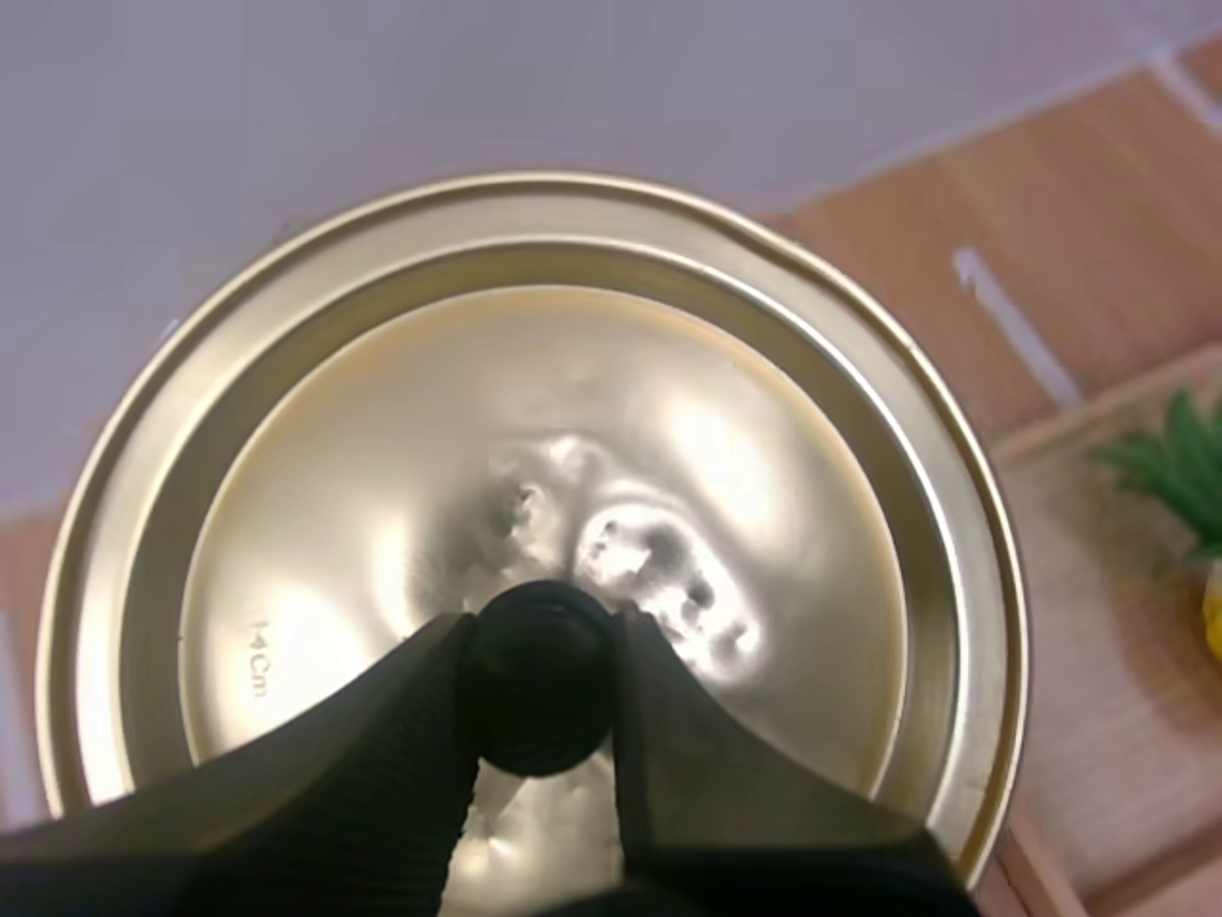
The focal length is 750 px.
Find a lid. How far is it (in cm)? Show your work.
Pixel: (489, 383)
Edge pixels: (84, 474), (1013, 548)
Size in pixels = √((1013 - 84)² + (548 - 474)²) = 932 px
Real size ≈ 18.7 cm
Distance = focal length · real size / size in pixels = 750 · 18.7 / 932 = 15.0 cm
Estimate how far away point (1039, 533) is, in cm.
29.6
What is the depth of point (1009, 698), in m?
0.15
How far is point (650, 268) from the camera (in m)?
0.16
